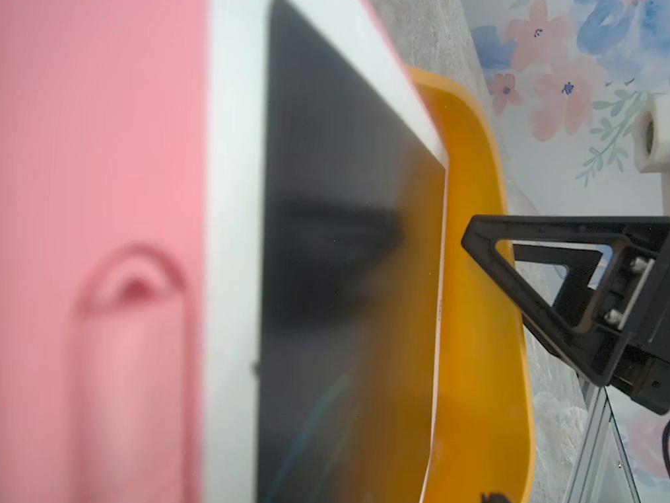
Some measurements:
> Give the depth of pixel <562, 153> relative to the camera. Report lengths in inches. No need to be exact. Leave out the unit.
21
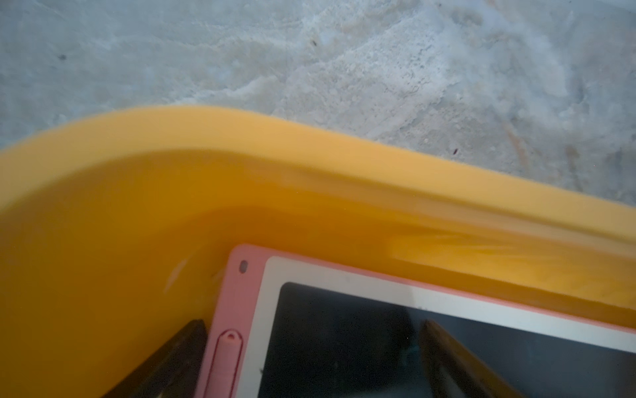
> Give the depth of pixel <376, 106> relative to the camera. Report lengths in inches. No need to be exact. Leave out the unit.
5
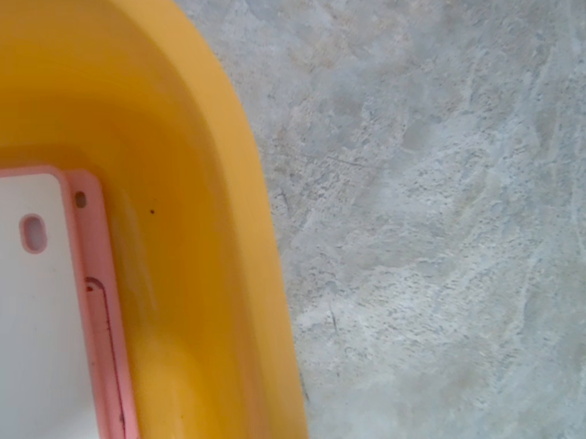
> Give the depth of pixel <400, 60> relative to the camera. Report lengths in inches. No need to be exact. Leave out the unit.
7
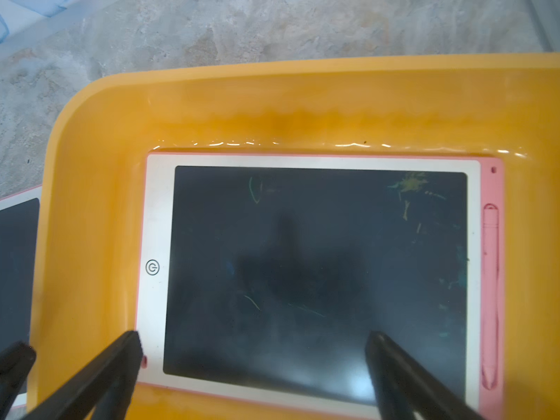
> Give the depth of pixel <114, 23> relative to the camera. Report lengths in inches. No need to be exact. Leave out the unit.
9
